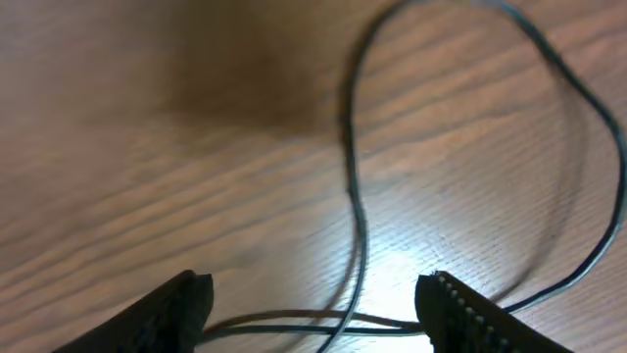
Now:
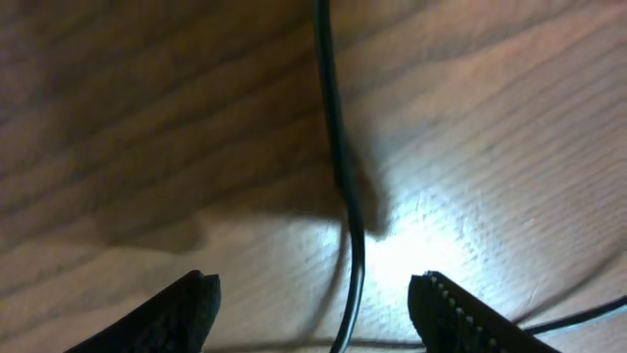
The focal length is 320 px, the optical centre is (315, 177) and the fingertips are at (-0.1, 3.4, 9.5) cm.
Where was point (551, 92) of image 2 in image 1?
[474, 161]
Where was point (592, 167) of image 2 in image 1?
[506, 206]
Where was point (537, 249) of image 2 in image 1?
[480, 258]
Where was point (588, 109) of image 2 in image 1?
[497, 172]
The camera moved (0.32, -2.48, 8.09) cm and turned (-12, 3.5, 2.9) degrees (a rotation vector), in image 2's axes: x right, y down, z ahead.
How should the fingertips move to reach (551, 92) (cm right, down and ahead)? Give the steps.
In image 1: (474, 161)
Lens distortion: small
Without the rotation = (474, 161) rotated by (12, -3.5, -2.9) degrees = (453, 86)
Parallax in x = 453 - 551 = -98 px
Pixels from centre = 453 - 315 = 138 px
Depth = (focal length * move right - pixels from centre * move ahead) / parallax = (320 * 0.32 - 138 * 8.09) / (-98) = (102.4 - 1116.42) / (-98) = -1014.02 / (-98) = 10.3 cm
Right of the camera = (x - centre x) * depth / focal length = (551 - 315) * 10.3 / 320 = 7.6 cm
Down from the camera = (y - centre y) * depth / focal length = (92 - 177) * 10.3 / 320 = -2.7 cm
From the fingertips = (right, down, depth) - fingertips = (7.6, -2.7, 10.3) - (-0.1, 3.4, 9.5) = (7.7, -6.1, 0.8) cm
Between the fingers? no
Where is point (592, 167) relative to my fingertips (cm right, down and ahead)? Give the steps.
In image 1: (506, 206)
Lens distortion: small
Without the rotation = (506, 206) rotated by (12, -3.5, -2.9) degrees = (481, 130)
Parallax in x = 481 - 592 = -111 px
Pixels from centre = 481 - 315 = 166 px
Depth = (focal length * move right - pixels from centre * move ahead) / parallax = (320 * 0.32 - 166 * 8.09) / (-111) = (102.4 - 1342.94) / (-111) = -1240.54 / (-111) = 11.2 cm
Right of the camera = (x - centre x) * depth / focal length = (592 - 315) * 11.2 / 320 = 9.7 cm
Down from the camera = (y - centre y) * depth / focal length = (167 - 177) * 11.2 / 320 = -0.3 cm
From the fingertips = (right, down, depth) - fingertips = (9.7, -0.3, 11.2) - (-0.1, 3.4, 9.5) = (9.8, -3.7, 1.7) cm
Between the fingers? no
